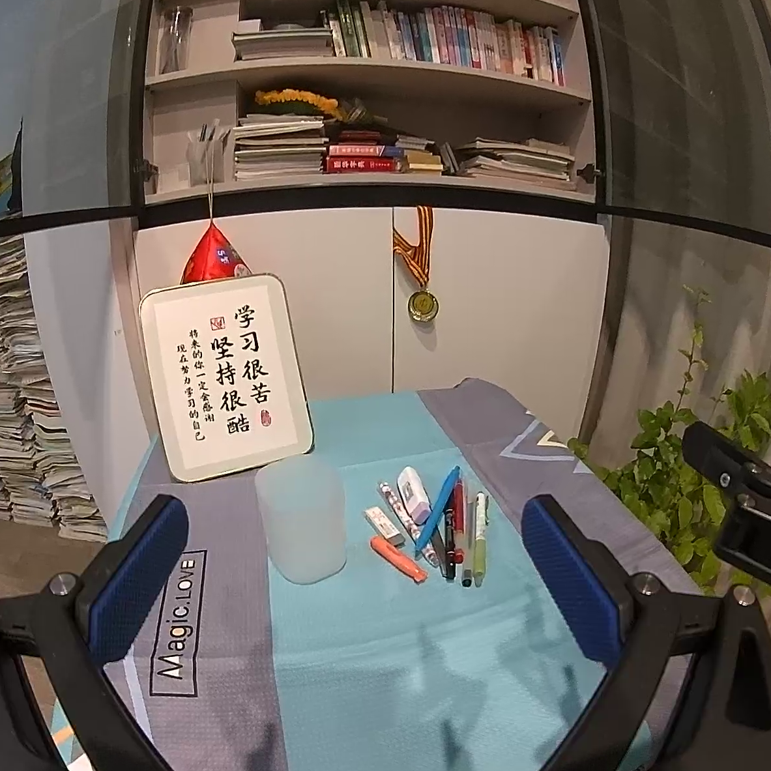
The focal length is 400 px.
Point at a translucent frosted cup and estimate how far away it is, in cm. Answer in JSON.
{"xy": [301, 489], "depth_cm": 34.0}
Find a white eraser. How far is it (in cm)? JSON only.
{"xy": [410, 486], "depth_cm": 41.8}
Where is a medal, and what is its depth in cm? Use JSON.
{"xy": [417, 257], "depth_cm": 74.8}
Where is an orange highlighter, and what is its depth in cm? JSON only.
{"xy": [381, 545], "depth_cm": 35.5}
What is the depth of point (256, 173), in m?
0.708
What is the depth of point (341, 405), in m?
0.637
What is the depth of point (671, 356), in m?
0.692
